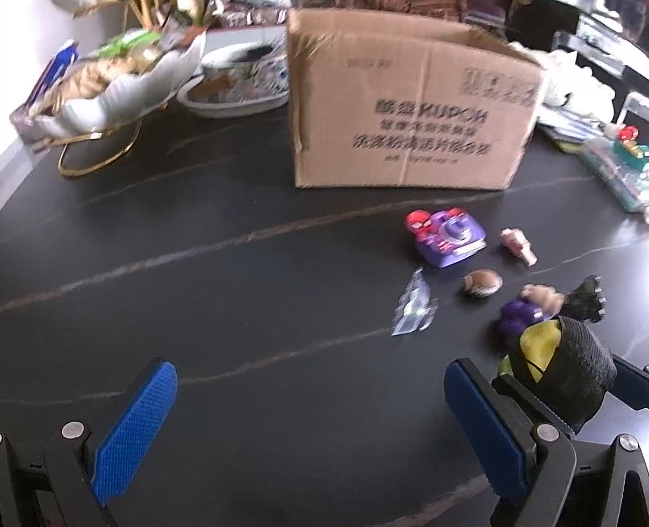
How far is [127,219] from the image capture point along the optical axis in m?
0.290

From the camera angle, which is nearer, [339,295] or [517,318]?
[517,318]

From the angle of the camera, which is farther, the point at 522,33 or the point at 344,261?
the point at 522,33

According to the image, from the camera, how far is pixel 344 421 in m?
0.182

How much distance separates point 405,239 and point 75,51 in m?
0.515

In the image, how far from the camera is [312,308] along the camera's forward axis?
23.3 centimetres

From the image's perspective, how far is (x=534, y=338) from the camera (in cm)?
13.0

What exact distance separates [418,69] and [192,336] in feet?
0.864

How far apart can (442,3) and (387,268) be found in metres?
1.634

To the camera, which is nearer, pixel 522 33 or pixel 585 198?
pixel 585 198

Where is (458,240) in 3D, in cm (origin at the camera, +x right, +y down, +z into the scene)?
(10.8, -1.8, 25.1)

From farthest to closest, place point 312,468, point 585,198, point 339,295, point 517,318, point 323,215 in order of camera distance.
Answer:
point 585,198 > point 323,215 > point 339,295 > point 517,318 > point 312,468

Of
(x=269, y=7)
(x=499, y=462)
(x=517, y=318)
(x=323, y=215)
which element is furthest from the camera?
(x=269, y=7)

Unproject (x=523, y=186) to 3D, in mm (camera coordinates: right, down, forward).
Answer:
(239, -92, 339)

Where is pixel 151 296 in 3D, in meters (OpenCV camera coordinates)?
(-0.135, 0.026, 0.234)

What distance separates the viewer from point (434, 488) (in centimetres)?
15.3

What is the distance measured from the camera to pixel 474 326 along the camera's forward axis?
22.4 centimetres

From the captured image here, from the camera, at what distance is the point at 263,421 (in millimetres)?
180

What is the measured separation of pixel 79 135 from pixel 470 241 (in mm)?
431

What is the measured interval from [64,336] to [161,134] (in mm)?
317

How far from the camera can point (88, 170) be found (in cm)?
35.0

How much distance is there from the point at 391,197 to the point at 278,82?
10.07 inches

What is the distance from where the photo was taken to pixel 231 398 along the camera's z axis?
188mm
